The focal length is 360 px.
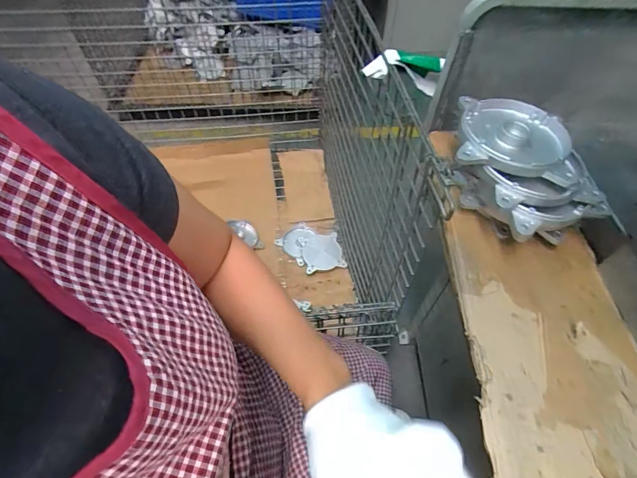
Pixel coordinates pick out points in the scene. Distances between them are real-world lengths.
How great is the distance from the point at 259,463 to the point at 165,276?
279mm

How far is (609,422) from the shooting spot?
1.250 feet

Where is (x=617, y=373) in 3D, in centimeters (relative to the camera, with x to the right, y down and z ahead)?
(34.5, 15.5, 41.3)

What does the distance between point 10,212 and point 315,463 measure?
10.58 inches

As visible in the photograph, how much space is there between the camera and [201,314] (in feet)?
0.822

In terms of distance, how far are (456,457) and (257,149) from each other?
139.0 cm

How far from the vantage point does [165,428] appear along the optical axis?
17.0 cm

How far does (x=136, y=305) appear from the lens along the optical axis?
0.657ft

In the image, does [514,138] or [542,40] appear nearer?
[514,138]

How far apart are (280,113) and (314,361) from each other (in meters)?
1.285

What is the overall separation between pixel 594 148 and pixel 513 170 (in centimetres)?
23.7

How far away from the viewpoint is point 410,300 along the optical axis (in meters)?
1.229

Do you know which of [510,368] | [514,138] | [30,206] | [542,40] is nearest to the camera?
[30,206]

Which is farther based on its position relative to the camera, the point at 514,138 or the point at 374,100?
the point at 374,100

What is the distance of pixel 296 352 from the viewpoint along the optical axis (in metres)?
0.350

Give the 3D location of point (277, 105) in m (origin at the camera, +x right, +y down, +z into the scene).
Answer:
(-0.171, -0.558, 1.500)

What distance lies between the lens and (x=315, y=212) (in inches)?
61.16

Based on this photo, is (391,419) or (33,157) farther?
(391,419)

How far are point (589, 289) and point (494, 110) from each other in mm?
278

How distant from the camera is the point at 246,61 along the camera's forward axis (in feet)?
4.611

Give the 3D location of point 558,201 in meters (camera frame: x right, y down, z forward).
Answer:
(0.297, -0.046, 0.444)

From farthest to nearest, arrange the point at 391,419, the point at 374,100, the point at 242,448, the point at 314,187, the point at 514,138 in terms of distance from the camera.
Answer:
the point at 314,187 > the point at 374,100 > the point at 514,138 > the point at 242,448 > the point at 391,419

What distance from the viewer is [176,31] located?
4.899 ft
